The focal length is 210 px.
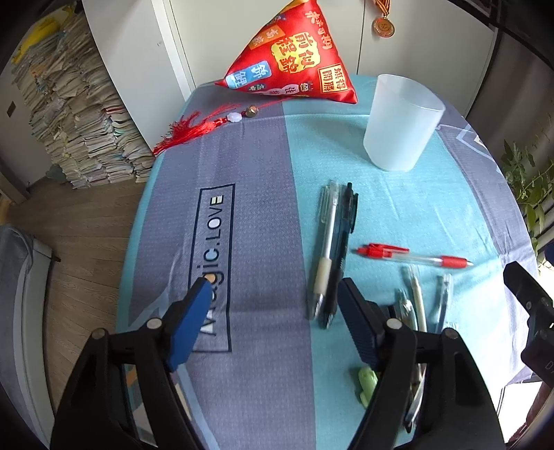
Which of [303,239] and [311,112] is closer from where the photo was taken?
[303,239]

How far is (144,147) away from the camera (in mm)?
777

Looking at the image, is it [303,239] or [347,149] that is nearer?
[303,239]

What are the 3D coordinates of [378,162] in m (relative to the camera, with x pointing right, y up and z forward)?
(0.115, 0.073, 0.217)

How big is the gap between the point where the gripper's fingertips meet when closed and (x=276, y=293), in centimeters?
4.0

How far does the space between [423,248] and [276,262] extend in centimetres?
14.6

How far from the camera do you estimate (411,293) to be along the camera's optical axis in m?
0.155

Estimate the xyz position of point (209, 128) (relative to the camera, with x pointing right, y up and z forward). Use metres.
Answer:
(-0.096, 0.136, 0.264)

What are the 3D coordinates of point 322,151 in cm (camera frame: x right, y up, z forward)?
(5.2, 8.8, 23.6)

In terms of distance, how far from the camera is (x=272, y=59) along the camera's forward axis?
0.208 m

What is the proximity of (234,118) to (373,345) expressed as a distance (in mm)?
305

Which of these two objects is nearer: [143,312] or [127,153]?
[143,312]

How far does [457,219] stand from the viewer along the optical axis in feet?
0.604

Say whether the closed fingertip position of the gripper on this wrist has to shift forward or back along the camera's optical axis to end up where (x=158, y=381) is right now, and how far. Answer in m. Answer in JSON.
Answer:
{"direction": "back", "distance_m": 0.087}

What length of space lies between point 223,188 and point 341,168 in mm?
130

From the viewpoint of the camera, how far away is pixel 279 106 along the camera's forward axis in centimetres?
28.5

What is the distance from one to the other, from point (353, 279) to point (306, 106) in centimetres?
25.5

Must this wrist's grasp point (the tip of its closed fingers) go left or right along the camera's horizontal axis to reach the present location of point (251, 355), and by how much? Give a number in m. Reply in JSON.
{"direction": "left", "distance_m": 0.021}

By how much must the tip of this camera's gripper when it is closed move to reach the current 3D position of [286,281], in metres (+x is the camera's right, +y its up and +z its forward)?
(0.007, -0.011, 0.039)

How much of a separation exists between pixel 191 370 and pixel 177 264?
9.7 centimetres

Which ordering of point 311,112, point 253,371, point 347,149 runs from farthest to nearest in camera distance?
1. point 311,112
2. point 347,149
3. point 253,371

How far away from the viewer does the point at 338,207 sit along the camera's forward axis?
0.195 metres

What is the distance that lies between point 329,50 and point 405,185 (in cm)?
21.1

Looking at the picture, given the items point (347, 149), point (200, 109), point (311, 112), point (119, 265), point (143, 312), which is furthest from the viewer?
point (119, 265)

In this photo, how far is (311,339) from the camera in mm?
146

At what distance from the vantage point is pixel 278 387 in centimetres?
12.9

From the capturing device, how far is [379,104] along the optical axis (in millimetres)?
170
